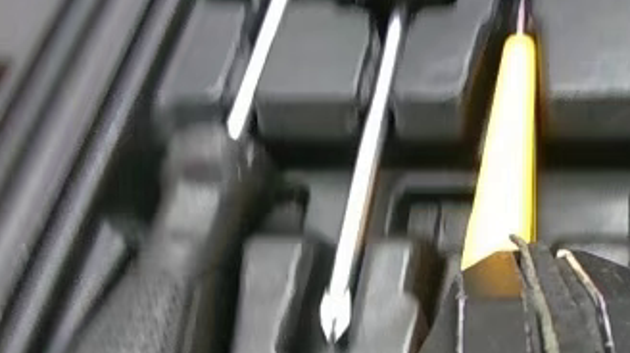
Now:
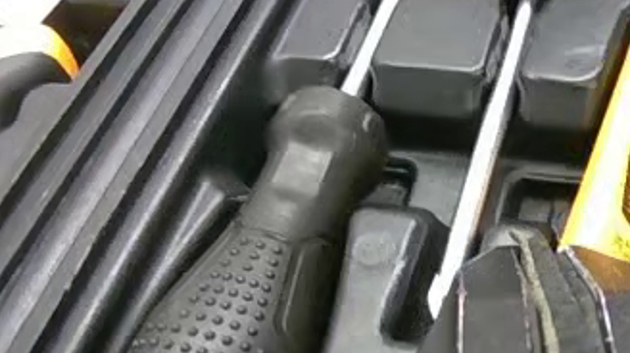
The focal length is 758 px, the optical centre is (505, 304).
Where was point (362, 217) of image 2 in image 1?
[253, 247]
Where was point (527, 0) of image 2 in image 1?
[397, 16]
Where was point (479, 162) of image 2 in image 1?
[359, 184]
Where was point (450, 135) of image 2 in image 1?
[334, 154]
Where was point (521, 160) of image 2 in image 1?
[405, 170]
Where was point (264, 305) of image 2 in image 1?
[165, 342]
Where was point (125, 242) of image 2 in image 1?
[34, 296]
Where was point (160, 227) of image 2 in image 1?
[66, 277]
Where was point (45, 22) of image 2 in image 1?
out of view
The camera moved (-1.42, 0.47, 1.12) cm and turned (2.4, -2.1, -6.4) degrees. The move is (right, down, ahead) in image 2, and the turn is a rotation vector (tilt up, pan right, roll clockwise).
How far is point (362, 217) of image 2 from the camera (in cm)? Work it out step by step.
Match in image 1: (253, 247)
Lens distortion: small
Without the rotation = (253, 247) rotated by (-2.4, 2.1, 6.4) degrees = (290, 253)
Shift in x = 290 - 362 = -72 px
Pixels from centre = 290 - 505 = -215 px
Depth = (focal length * move right - pixels from centre * move ahead) / shift = (758 * (-1.42) - (-215) * 1.12) / (-72) = (-1076.36 - (-240.8)) / (-72) = -835.56 / (-72) = 11.6 cm
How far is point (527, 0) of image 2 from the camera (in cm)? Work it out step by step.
Match in image 1: (397, 16)
Lens distortion: small
Without the rotation = (397, 16) rotated by (-2.4, 2.1, 6.4) degrees = (457, 44)
Shift in x = 457 - 527 = -70 px
Pixels from centre = 457 - 505 = -48 px
Depth = (focal length * move right - pixels from centre * move ahead) / shift = (758 * (-1.42) - (-48) * 1.12) / (-70) = (-1076.36 - (-53.76)) / (-70) = -1022.6 / (-70) = 14.6 cm
